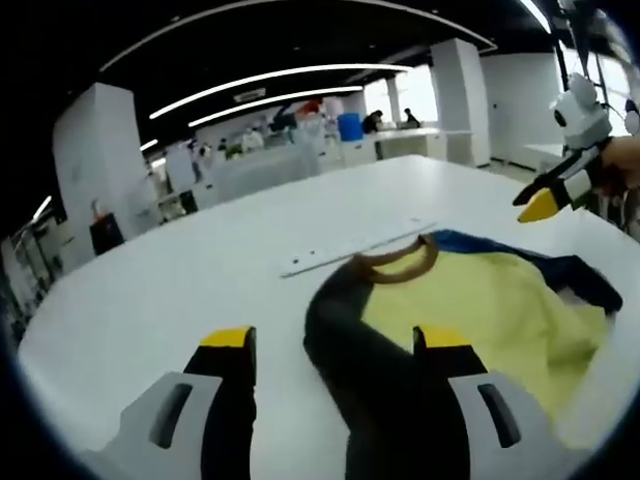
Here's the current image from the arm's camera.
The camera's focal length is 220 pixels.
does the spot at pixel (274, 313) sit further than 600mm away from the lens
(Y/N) N.
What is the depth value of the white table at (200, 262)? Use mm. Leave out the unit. 419
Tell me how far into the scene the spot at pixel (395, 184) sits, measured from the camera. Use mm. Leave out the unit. 588
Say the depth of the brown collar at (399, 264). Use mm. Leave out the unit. 282
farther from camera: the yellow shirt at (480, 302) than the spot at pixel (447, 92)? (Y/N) N.
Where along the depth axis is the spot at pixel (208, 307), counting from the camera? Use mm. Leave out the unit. 288
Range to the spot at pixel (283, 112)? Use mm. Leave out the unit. 5154
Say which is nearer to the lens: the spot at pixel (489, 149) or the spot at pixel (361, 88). spot at pixel (489, 149)
